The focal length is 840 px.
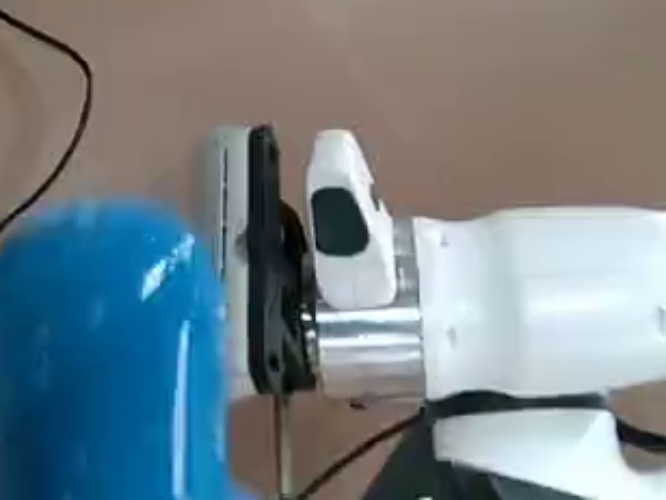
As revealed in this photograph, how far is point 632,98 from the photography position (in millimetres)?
1012

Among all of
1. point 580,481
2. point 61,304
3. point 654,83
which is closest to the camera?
point 61,304

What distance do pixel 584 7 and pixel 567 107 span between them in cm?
16.3

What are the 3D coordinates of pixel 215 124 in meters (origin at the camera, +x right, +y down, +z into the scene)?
(-0.088, -0.094, 0.616)

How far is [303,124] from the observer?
2.205 feet

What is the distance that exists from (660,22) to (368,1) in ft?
1.723

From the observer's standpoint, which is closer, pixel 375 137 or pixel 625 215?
pixel 625 215

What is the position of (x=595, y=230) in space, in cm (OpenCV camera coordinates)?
(10.6, -0.8, 35.2)

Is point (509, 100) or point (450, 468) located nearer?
point (450, 468)

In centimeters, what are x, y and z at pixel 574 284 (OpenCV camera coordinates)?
(9.5, 1.3, 34.6)

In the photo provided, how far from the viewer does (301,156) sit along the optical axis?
66.1 centimetres

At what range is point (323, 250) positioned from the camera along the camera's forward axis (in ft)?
1.094

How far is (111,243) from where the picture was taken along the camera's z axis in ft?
0.479

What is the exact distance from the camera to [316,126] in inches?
26.78

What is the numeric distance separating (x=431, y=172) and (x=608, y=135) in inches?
11.87

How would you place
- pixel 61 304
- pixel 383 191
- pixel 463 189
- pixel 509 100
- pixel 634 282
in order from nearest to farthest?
pixel 61 304 → pixel 634 282 → pixel 383 191 → pixel 463 189 → pixel 509 100

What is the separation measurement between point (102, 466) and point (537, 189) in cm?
75.1

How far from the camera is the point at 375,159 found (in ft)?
2.335

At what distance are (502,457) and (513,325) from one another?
88 mm

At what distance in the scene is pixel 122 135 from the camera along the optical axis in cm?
56.2

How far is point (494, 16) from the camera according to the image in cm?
88.2

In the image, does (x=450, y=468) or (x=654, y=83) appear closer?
(x=450, y=468)

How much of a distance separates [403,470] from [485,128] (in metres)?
0.345
